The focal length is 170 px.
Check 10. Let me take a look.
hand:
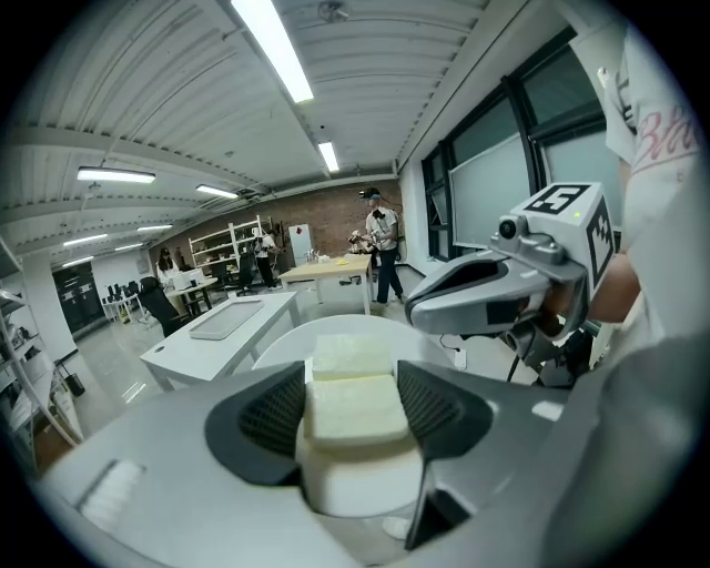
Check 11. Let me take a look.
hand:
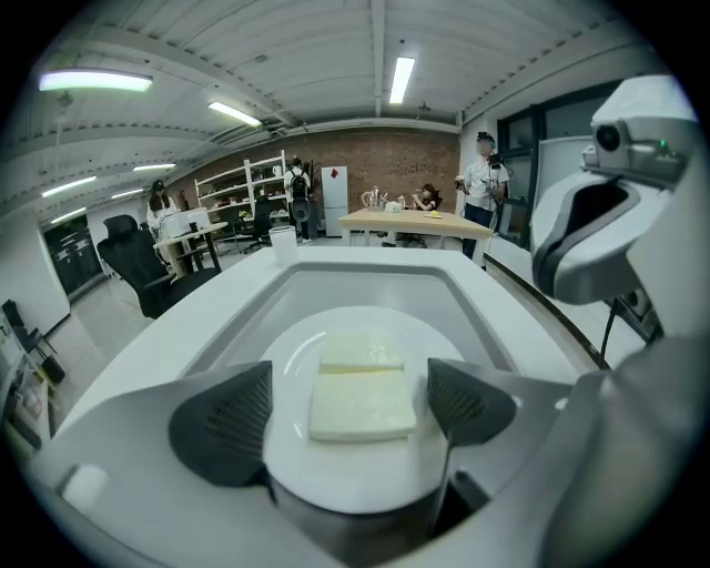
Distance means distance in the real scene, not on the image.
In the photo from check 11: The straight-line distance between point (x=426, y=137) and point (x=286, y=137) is 3.03 metres.
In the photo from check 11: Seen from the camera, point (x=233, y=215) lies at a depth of 2.72 metres.
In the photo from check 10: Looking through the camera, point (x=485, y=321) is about 0.09 metres away.
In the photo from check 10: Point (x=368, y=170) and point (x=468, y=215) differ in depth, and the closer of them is point (x=468, y=215).
